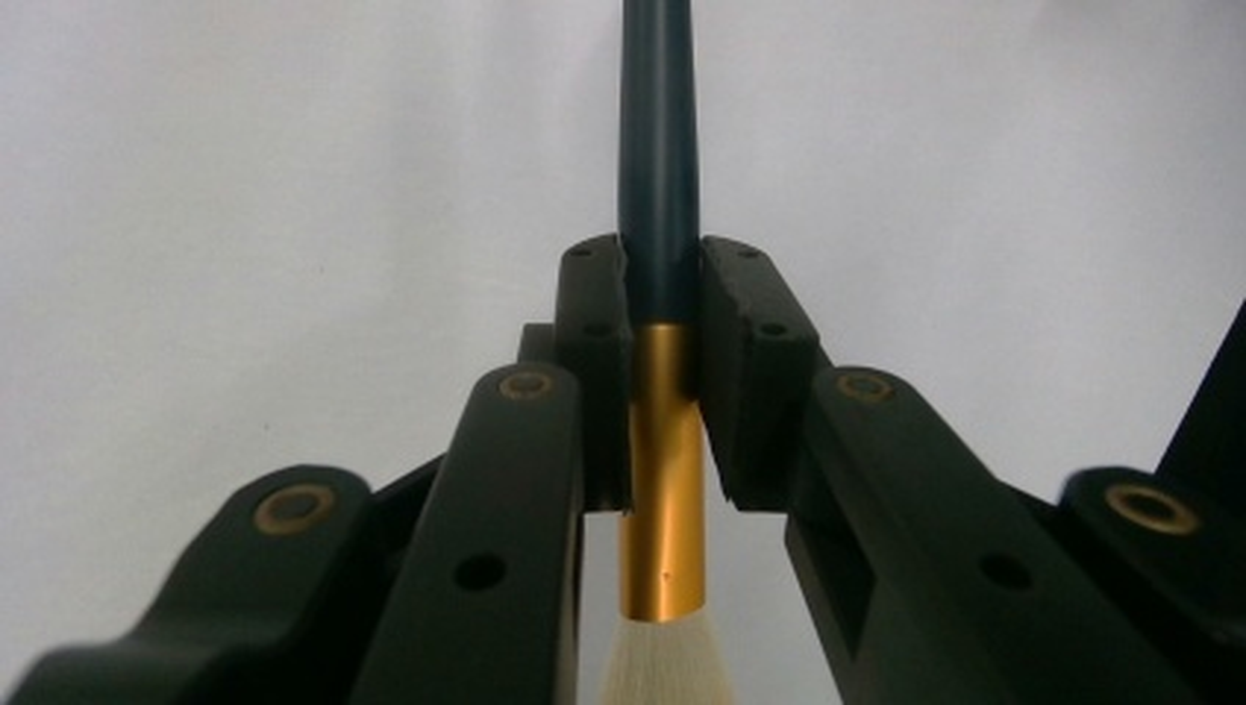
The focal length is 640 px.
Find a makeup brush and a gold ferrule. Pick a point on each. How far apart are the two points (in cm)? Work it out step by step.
Makeup brush: at (668, 218), depth ≈ 10.7 cm
Gold ferrule: at (662, 521), depth ≈ 10.4 cm
Offset across the image ≈ 5.0 cm
Depth offset = 10.7 − 10.4 = 0.3 cm
Straight-line distance = √(offset across the image² + depth offset²) = √(5.0² + 0.3²) = 5.0 cm
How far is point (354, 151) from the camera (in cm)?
14.9
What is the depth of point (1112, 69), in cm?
18.2
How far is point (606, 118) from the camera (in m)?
0.159
